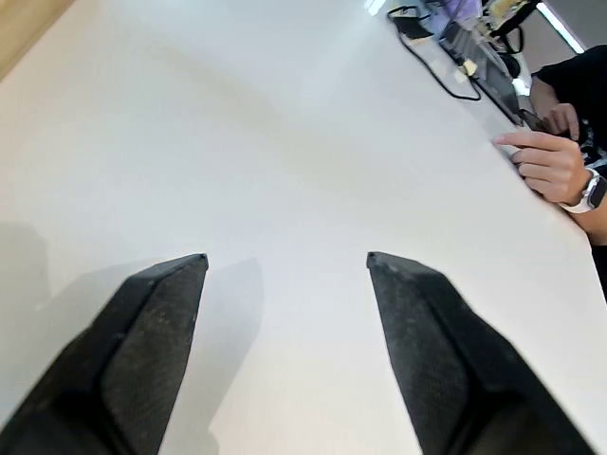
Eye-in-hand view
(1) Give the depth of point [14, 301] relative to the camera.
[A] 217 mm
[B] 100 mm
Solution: B
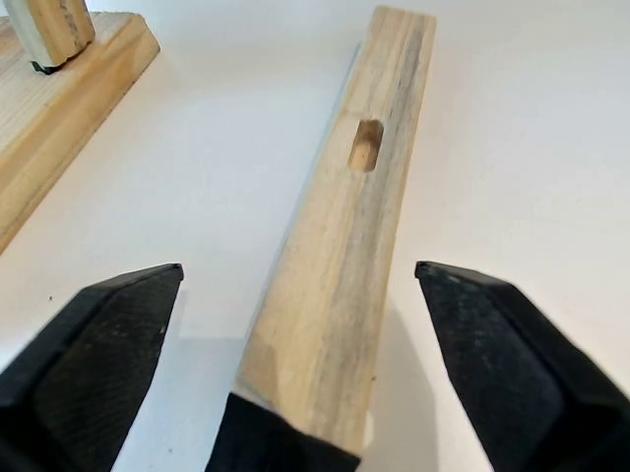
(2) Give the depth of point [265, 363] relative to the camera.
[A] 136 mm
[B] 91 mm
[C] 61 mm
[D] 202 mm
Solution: B
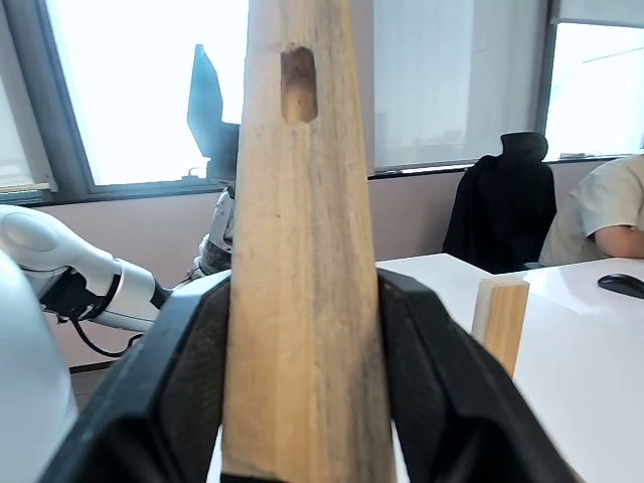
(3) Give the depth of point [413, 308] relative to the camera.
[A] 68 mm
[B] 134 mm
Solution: A
